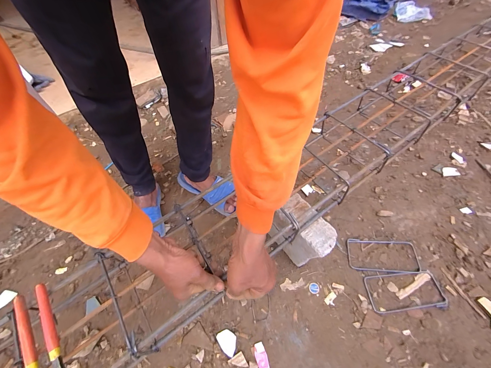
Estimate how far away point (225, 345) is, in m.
0.540
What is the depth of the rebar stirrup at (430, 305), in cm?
59.2
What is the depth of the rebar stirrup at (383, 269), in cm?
65.0
